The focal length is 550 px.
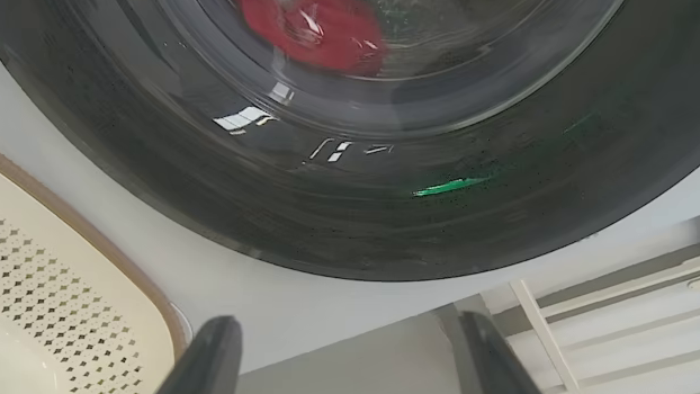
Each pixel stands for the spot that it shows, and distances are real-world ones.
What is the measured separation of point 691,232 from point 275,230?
1.341m

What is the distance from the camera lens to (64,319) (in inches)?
18.93

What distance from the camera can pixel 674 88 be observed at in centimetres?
30.3

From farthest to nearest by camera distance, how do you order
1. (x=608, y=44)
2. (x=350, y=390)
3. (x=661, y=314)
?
(x=661, y=314), (x=350, y=390), (x=608, y=44)

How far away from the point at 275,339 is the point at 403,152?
238 mm

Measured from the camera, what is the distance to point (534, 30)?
1.181ft

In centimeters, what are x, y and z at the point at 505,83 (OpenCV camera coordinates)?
(10.1, -7.2, 36.2)

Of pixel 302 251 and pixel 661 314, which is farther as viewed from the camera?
pixel 661 314

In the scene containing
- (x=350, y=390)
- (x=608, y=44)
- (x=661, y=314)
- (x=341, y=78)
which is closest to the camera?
(x=608, y=44)

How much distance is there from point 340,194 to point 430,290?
13.5 centimetres

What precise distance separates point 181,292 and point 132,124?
190mm

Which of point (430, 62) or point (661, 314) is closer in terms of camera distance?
point (430, 62)

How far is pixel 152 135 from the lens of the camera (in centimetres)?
35.1

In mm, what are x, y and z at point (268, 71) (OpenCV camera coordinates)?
(-56, -85, 382)

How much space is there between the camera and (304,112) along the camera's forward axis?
389 mm

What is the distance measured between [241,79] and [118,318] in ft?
0.834

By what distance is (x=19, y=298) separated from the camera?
0.472 meters

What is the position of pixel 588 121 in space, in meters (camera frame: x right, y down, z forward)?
(0.140, -0.044, 0.327)

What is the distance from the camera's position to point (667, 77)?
0.303 meters

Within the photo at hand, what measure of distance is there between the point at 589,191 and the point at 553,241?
40mm

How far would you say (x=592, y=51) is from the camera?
324mm

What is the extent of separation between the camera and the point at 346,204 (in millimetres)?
369

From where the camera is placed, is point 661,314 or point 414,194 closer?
point 414,194
